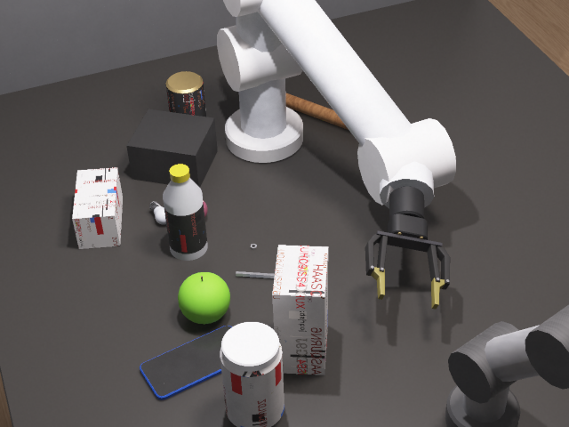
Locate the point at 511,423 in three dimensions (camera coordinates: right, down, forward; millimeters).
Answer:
(301, 279, 1339)

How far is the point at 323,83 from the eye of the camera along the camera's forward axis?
1581mm

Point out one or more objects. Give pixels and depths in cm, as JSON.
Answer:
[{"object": "jar", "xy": [252, 375], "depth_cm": 129.8}, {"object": "bulb", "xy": [158, 213], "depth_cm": 168.1}]

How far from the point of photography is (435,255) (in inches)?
58.77

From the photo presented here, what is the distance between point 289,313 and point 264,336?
6.3cm

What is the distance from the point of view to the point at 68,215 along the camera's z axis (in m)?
1.721

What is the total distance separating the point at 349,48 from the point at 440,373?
0.522 m

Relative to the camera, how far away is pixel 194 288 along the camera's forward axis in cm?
148.9

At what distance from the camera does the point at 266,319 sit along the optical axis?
153.3 centimetres

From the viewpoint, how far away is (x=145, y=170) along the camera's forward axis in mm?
1765

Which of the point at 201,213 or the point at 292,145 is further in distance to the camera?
the point at 292,145

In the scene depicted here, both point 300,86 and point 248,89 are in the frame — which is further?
point 300,86

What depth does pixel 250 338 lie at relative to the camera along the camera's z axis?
51.96 inches

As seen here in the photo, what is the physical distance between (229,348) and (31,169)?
68.5 cm

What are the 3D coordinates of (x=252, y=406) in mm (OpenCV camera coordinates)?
(-42, 257, 1340)

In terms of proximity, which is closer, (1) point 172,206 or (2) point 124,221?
(1) point 172,206

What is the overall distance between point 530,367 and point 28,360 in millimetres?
731

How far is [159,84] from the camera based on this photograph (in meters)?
2.004
